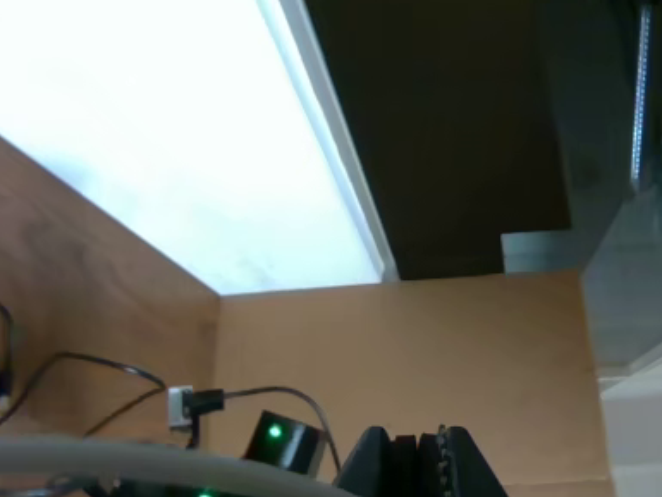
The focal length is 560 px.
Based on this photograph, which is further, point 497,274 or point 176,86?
point 497,274

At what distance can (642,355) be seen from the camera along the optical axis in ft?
7.599

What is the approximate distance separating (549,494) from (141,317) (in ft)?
2.539

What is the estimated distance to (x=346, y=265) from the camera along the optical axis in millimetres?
1098

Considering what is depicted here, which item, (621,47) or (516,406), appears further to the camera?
(621,47)

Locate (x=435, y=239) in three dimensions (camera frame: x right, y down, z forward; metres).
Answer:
(0.215, -0.018, 1.122)

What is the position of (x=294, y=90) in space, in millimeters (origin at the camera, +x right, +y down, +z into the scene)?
(-36, -169, 613)

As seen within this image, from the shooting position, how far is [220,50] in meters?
0.560

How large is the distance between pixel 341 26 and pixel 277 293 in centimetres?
65.9

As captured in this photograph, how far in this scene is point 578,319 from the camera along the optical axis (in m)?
1.041

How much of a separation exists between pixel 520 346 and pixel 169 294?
2.178 feet

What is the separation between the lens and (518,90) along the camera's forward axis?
119.1 centimetres

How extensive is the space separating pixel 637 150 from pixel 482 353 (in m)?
2.192

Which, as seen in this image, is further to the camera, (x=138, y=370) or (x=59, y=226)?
(x=138, y=370)

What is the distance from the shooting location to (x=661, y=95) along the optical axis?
2.762m

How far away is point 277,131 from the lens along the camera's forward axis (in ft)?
2.246

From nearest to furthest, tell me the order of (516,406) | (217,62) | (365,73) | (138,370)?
(217,62)
(138,370)
(516,406)
(365,73)

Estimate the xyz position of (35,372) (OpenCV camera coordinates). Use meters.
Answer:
(-0.347, 0.148, 0.720)

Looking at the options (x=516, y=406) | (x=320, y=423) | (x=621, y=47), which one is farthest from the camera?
(x=621, y=47)

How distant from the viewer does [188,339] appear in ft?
3.634

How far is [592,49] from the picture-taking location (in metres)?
2.999

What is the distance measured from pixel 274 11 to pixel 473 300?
2.495ft

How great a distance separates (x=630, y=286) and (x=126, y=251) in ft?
7.719
